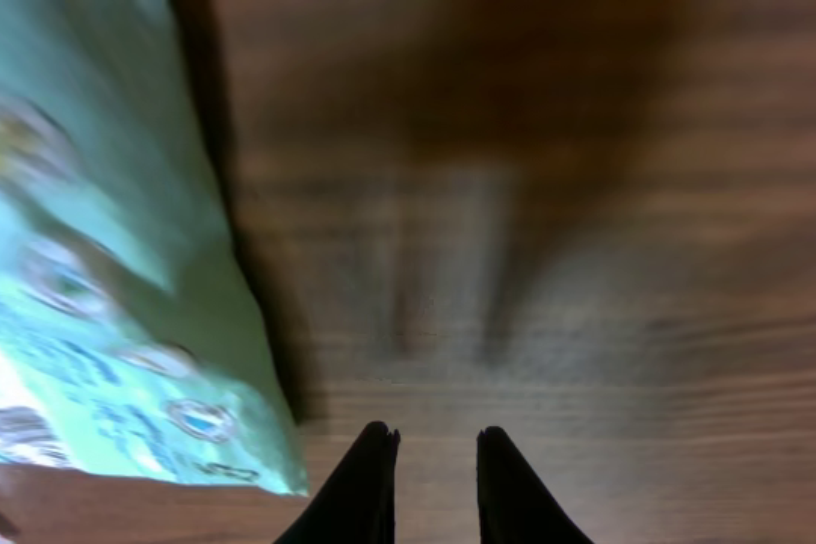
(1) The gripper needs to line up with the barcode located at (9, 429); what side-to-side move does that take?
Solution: left by 91 mm
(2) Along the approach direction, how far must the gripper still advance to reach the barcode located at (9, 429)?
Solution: 6 mm
